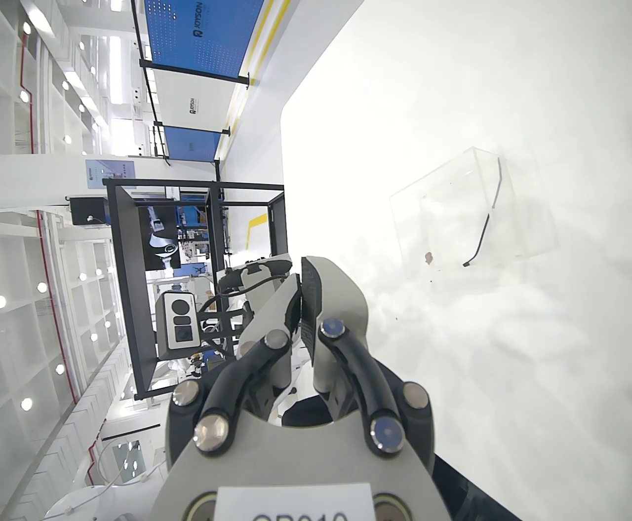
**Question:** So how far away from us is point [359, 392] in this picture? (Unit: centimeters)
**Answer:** 6.8 centimetres.

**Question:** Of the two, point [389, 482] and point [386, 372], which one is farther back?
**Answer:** Point [386, 372].

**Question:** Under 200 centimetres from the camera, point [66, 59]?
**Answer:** No.

